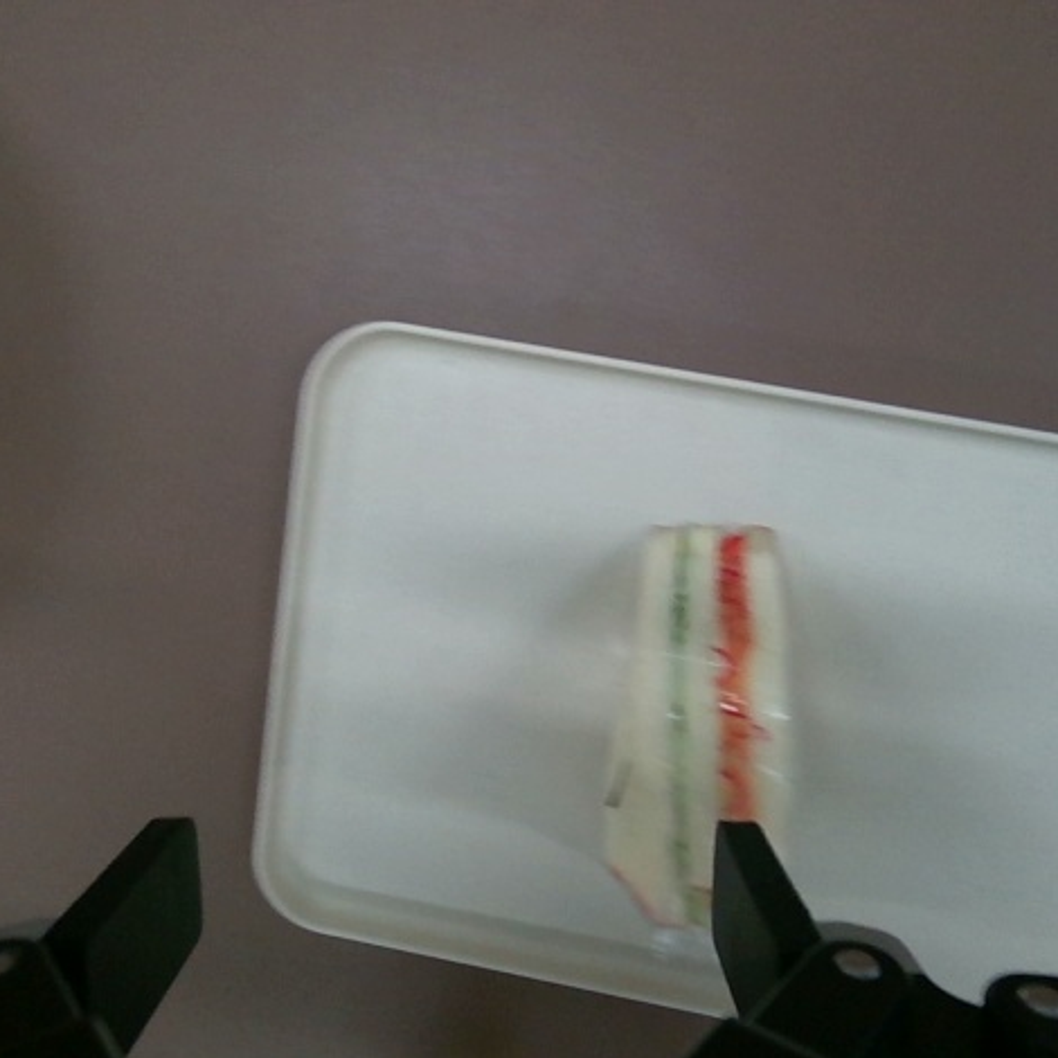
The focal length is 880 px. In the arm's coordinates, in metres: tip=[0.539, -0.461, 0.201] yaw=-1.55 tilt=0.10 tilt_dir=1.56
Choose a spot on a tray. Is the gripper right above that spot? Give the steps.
Tray: at (458, 674)
Spot straight below the gripper: (545, 601)
Gap right in the picture ≈ -0.037 m
Gap up in the picture ≈ -0.031 m
Picture right, in the arm's axes = (cos(yaw), sin(yaw)) = (cos(-1.55), sin(-1.55)) = (0.021, -1.000)
Picture up, in the arm's axes = (-sin(yaw), cos(yaw)) = (1.000, 0.021)
Move = gap right · picture right + gap up · picture up = -0.037 · (0.021, -1.000) + (-0.031) · (1.000, 0.021) = (-0.032, 0.036) m
Target = tip + move = (0.539, -0.461) + (-0.032, 0.036) = (0.507, -0.425) m
Length of the move = √((-0.032)² + 0.036²) = 0.048 m
Lined up (within 0.02 m)? 0.048 ≥ 0.02, so no
